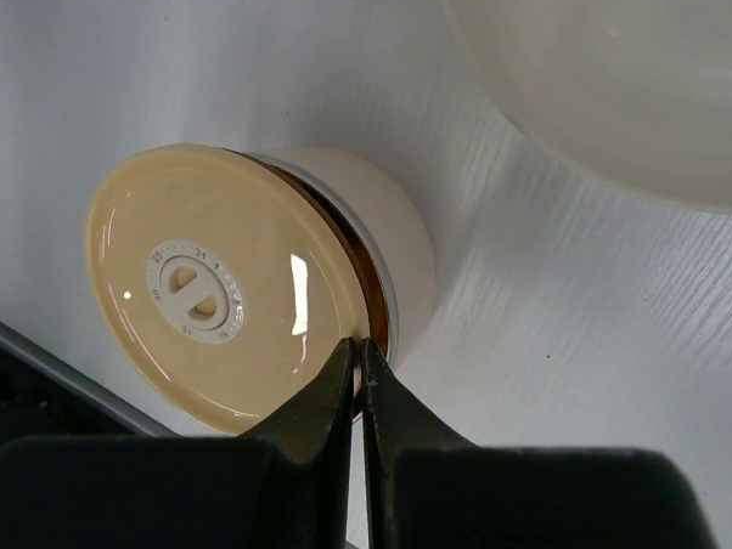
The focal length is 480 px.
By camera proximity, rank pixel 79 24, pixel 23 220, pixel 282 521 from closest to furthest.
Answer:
pixel 282 521, pixel 79 24, pixel 23 220

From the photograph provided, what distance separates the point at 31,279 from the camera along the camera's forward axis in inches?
13.35

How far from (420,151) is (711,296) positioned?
0.406 feet

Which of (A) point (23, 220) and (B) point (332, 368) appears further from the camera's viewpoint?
(A) point (23, 220)

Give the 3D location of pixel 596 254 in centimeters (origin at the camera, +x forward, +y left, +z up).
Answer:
(18.4, -9.0, 0.8)

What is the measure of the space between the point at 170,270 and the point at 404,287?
8.6 cm

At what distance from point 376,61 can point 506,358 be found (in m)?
0.140

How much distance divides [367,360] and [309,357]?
0.045 m

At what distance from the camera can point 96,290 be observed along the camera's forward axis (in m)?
0.186

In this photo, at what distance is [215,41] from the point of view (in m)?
0.223

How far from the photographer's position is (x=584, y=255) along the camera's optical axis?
0.186 metres

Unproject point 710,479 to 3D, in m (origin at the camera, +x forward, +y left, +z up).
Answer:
(0.192, -0.142, -0.084)

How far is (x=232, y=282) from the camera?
6.37 inches

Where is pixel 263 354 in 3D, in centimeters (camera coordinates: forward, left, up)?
(16.9, 3.7, -2.8)

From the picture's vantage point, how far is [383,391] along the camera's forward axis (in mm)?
99

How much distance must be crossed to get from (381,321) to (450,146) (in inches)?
3.28

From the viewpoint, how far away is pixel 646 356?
7.41 inches

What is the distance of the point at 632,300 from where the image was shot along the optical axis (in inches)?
7.25

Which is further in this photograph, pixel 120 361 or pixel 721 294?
pixel 120 361

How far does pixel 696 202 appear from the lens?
0.144 m

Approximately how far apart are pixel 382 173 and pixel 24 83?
232mm

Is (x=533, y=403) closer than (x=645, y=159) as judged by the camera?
No

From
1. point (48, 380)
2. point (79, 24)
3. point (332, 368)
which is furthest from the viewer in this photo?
point (48, 380)
